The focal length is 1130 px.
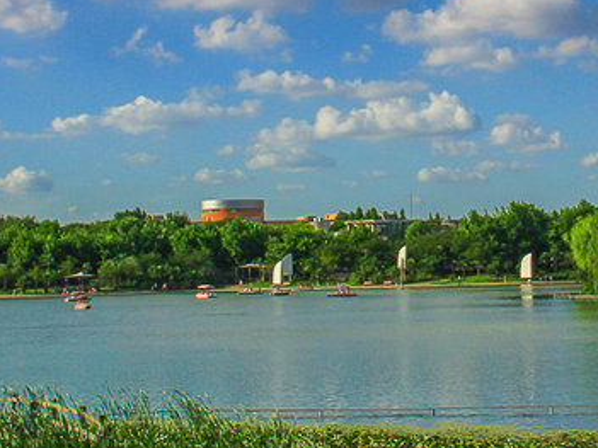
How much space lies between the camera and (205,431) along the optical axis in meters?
16.0

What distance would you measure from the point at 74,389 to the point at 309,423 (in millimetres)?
16720

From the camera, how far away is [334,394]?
39065 millimetres

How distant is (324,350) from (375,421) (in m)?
28.2

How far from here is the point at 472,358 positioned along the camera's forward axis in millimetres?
49491

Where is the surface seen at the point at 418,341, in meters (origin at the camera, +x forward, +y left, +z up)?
(61.48, -6.53, -6.38)

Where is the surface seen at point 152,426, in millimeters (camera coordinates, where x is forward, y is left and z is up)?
(16635, 2056, -2875)

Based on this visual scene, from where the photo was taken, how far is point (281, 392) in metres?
40.3

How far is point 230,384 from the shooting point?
4384 centimetres

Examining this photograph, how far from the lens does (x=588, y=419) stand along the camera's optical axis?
96.7ft

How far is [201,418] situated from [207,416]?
770 mm

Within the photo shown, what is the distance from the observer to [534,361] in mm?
46713

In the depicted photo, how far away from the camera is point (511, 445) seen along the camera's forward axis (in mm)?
24618

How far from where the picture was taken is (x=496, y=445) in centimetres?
2467

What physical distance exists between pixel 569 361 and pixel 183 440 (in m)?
32.7

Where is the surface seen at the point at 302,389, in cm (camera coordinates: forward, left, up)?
(4114, -18, -590)
